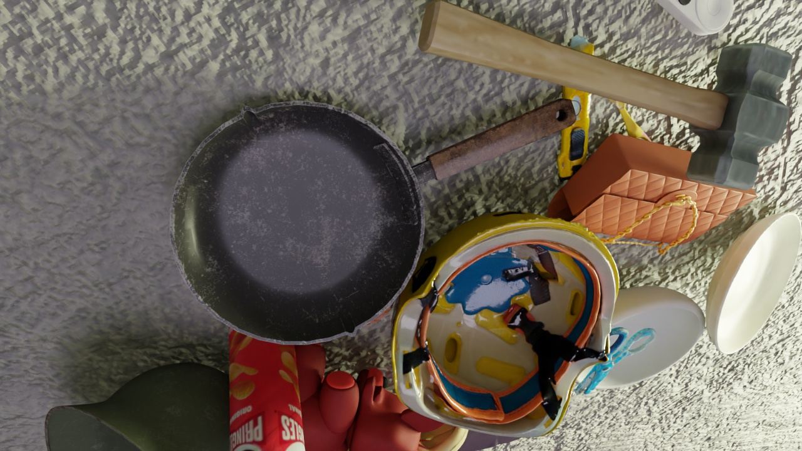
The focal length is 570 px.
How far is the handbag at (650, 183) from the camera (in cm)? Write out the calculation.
Opposite edges: (548, 215), (755, 196)
Physical size ≈ 20.7 cm
Size in pixels = √((755 - 548)² + (215 - 196)²) = 208 px
Depth = focal length · physical size / size in pixels = 570 · 20.7 / 208 = 56.7 cm
